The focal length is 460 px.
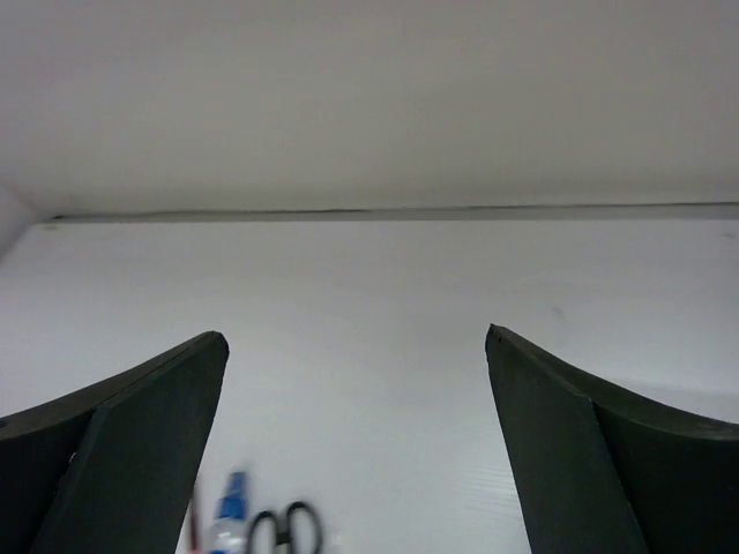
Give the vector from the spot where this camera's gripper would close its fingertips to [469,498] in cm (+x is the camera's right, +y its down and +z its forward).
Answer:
(8.0, 14.9, 20.0)

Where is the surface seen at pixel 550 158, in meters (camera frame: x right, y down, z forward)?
(0.181, -0.123, 0.461)

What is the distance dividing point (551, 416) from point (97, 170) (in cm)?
72.6

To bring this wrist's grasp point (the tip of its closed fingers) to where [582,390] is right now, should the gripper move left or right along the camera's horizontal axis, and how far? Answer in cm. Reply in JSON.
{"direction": "right", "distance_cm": 4.7}

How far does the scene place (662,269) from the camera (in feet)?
1.375

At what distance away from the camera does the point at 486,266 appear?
473 mm

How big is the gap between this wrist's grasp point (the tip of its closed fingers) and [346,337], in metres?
0.320

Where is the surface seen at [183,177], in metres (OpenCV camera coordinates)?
(-0.256, -0.140, 0.616)

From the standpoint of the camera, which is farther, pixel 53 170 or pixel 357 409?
pixel 53 170

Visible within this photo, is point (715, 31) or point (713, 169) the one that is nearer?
point (715, 31)

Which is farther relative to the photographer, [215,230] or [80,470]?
[215,230]

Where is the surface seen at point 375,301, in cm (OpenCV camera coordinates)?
(0.4, 2.3, 48.3)

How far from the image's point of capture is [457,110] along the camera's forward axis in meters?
0.437

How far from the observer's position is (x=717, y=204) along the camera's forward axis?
1.477ft

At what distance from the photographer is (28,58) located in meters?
0.504

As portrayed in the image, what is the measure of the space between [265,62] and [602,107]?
0.318 metres

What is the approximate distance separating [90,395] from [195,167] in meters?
0.561

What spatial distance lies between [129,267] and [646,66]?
25.01 inches

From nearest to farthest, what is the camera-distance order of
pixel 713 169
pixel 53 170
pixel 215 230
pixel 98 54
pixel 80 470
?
1. pixel 80 470
2. pixel 713 169
3. pixel 98 54
4. pixel 215 230
5. pixel 53 170

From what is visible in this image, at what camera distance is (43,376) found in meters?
0.544

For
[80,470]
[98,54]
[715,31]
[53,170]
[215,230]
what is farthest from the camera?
[53,170]

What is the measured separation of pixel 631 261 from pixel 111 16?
553 mm

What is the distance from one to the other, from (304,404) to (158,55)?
382mm

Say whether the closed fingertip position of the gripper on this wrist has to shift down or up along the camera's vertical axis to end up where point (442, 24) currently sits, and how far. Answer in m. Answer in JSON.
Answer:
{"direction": "up", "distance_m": 0.230}

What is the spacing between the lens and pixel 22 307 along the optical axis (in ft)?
2.090

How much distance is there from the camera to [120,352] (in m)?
0.536

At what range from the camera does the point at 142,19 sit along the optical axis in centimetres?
43.1
